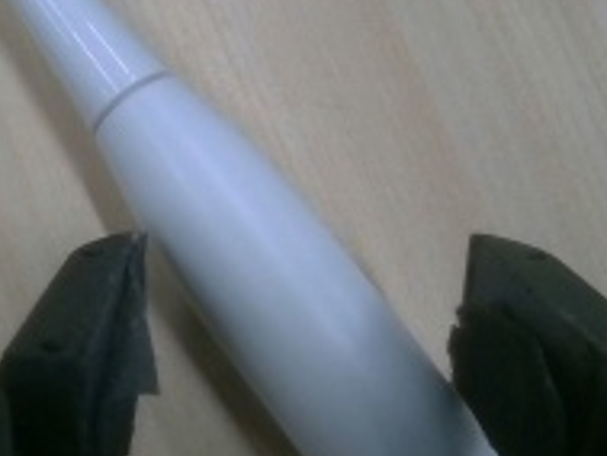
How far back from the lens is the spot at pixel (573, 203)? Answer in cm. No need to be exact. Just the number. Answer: 14
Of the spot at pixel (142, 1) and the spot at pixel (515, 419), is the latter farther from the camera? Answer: no
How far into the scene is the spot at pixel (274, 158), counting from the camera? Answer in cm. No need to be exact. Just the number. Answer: 13
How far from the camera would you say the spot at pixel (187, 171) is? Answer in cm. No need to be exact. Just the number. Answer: 9
